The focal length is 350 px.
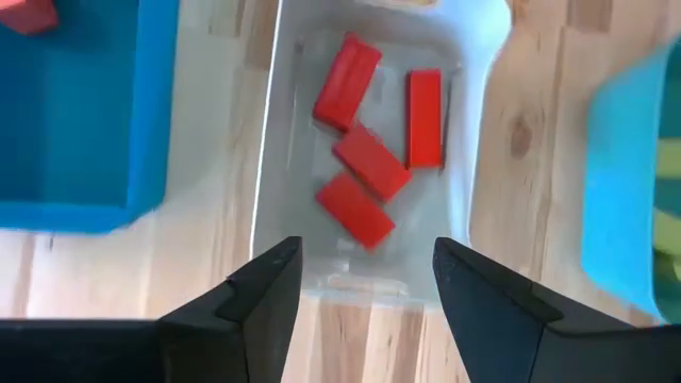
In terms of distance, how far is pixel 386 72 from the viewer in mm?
276

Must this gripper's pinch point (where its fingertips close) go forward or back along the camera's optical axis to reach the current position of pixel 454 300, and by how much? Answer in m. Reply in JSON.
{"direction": "back", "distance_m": 0.020}

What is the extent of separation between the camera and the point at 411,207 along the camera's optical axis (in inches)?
10.98

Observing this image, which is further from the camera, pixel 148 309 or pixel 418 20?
pixel 148 309

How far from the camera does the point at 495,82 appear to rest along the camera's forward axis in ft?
0.941

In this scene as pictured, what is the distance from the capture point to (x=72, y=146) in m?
0.262

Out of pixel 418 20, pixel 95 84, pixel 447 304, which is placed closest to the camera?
pixel 447 304

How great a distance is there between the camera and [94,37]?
262 millimetres

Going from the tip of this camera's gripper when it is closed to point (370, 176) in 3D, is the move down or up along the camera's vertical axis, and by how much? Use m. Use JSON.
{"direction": "up", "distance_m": 0.033}

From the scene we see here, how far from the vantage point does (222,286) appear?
7.3 centimetres

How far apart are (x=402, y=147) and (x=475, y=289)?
0.682ft

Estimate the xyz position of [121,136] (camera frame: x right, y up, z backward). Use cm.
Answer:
(-17.1, 4.5, -26.5)

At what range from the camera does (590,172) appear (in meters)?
0.281

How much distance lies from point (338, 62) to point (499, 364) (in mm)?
221

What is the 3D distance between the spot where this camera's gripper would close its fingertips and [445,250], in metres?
0.023

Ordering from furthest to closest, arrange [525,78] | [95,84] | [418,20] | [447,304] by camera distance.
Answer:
[525,78]
[95,84]
[418,20]
[447,304]

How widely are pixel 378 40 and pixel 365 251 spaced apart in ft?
0.554

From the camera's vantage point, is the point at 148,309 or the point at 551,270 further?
the point at 551,270

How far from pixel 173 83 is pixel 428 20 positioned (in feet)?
0.647

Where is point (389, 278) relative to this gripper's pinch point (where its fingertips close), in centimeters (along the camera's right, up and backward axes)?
(2.8, -4.9, -17.1)

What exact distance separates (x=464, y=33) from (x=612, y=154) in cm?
14.2

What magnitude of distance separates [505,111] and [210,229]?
0.261 meters

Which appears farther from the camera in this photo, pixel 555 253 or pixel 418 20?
pixel 555 253

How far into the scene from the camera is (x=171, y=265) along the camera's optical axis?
0.883ft

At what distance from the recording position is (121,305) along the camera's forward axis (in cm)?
26.7

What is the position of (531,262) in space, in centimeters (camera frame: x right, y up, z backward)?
(16.0, -5.7, -29.1)

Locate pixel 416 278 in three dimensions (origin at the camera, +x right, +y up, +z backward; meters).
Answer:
(0.060, -0.068, -0.280)
